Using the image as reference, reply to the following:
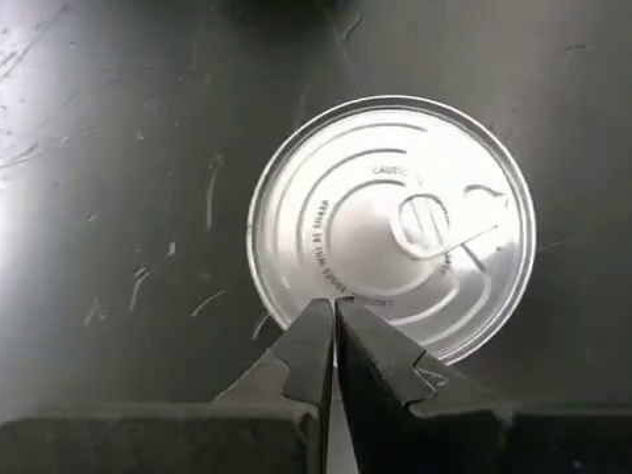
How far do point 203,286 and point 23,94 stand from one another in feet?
0.412

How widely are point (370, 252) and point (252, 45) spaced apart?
0.101m

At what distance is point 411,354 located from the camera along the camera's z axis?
7.3 centimetres

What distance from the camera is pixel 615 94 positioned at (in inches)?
5.86

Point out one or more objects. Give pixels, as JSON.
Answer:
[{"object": "silver ring-pull tin", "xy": [391, 228]}]

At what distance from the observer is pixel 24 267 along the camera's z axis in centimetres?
19.2

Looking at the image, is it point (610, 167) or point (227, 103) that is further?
point (227, 103)

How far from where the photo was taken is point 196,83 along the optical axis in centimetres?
17.5

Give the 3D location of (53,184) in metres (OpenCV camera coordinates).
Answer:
(-0.120, -0.024, 0.188)

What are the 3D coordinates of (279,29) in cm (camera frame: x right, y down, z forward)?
(-1.5, -8.2, 16.9)

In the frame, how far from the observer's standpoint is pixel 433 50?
159 mm

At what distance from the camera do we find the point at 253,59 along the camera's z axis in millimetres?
171

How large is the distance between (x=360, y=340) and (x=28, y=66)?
20.4 cm

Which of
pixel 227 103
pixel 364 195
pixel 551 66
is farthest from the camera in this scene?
pixel 227 103

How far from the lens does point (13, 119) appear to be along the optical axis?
192 millimetres

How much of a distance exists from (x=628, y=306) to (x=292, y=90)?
0.143m

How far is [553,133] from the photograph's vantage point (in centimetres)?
15.2

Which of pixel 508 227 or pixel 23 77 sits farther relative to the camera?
pixel 23 77
